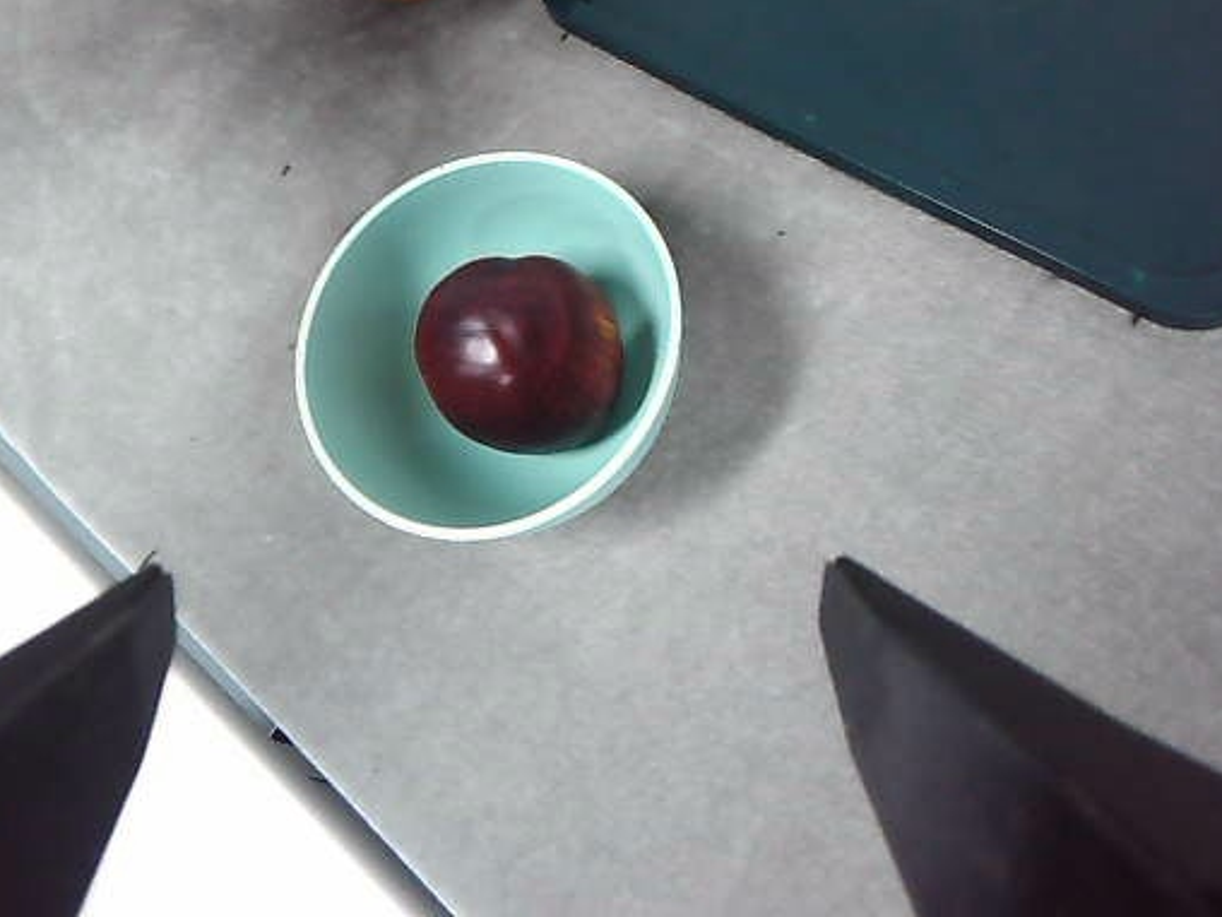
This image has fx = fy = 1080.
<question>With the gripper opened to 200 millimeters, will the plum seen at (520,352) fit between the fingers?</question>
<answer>yes</answer>
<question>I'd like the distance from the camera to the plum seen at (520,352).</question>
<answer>The plum seen at (520,352) sits about 30.4 centimeters away.</answer>
